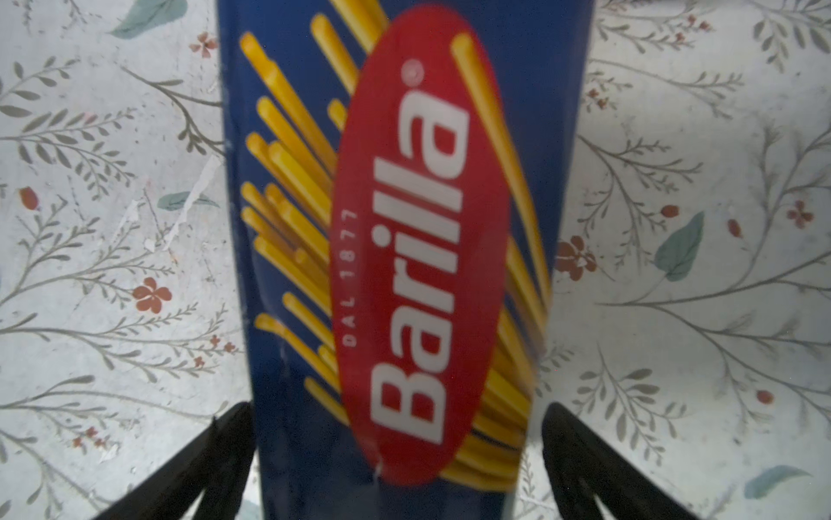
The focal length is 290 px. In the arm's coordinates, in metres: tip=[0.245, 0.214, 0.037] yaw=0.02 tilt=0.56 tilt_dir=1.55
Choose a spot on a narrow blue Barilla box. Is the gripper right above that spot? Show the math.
Narrow blue Barilla box: pixel (405, 225)
Going straight down, the gripper lands at: (397, 419)
Gap right in the image ≈ 0.001 m
Gap up in the image ≈ 0.052 m
Image right, in the arm's axes = (cos(yaw), sin(yaw)) = (cos(0.02), sin(0.02)) = (1.000, 0.020)
Image up, in the arm's axes = (-sin(yaw), cos(yaw)) = (-0.020, 1.000)
Move = gap right × image right + gap up × image up = 0.001 × (1.000, 0.020) + 0.052 × (-0.020, 1.000) = (0.000, 0.052) m
Goal = tip + move = (0.245, 0.214) + (0.000, 0.052) = (0.245, 0.266) m
Length of the move = √(0.000² + 0.052²) = 0.052 m
Lined up (within 0.02 m)? 0.052 ≥ 0.02, so no
